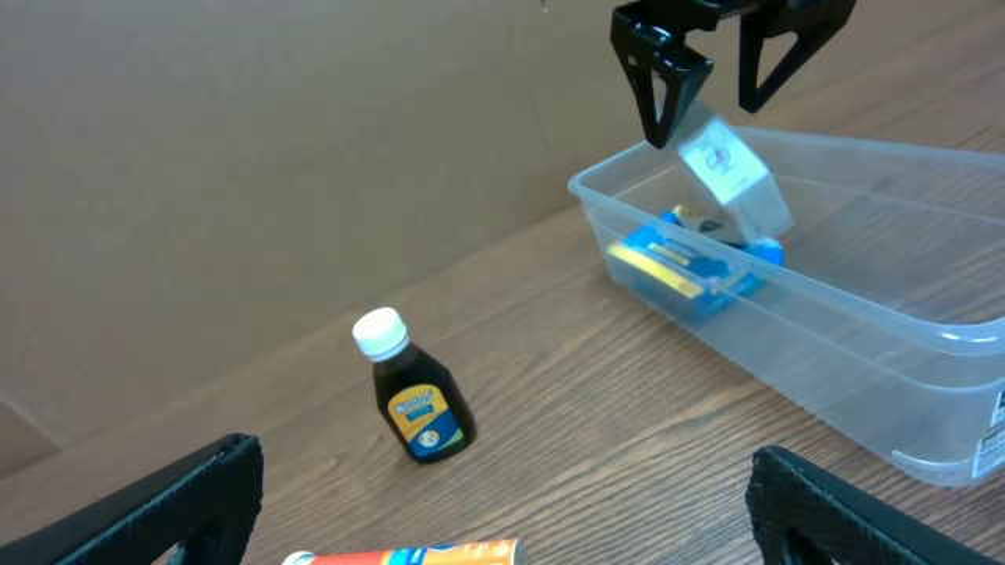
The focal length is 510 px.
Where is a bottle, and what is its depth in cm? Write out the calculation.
Pixel: (424, 408)
Endpoints: (377, 402), (443, 366)
Apparent size = sqrt((443 - 377)^2 + (402 - 366)^2) = 75 px
True size ≈ 4.8 cm
Depth = focal length * true size / apparent size = 510 * 4.8 / 75 = 32.6 cm
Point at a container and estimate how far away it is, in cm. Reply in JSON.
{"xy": [867, 330], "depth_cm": 20.6}
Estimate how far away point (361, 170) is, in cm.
55.5
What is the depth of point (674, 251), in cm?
34.7
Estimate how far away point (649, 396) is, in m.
0.33
